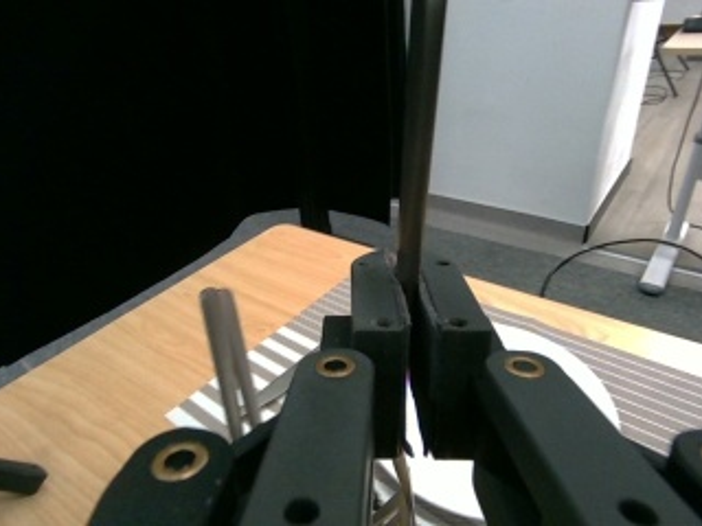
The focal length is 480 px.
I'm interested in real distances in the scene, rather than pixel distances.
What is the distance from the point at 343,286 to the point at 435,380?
50.3cm

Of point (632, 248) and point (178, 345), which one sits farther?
point (632, 248)

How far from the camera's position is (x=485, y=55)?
1.712m

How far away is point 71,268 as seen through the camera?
0.943m

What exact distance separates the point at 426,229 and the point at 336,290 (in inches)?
60.43

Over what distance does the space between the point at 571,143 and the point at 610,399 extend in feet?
4.962

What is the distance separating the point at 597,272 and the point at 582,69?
690 mm

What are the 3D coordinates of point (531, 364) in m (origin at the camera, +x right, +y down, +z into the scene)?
(0.028, 0.016, 0.072)

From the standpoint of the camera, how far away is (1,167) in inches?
31.64

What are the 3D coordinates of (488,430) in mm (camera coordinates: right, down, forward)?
(21, 25, 72)

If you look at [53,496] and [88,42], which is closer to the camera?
[53,496]

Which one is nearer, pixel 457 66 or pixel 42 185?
pixel 42 185

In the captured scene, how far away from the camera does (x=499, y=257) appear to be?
1.812m

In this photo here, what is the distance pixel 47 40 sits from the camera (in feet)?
2.744

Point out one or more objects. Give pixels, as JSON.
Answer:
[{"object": "plate", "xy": [589, 384]}, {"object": "fork handle", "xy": [420, 132]}]

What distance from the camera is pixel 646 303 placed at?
1.490 meters

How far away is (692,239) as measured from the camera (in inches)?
68.81

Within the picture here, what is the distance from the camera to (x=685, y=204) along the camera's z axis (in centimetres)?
161.6
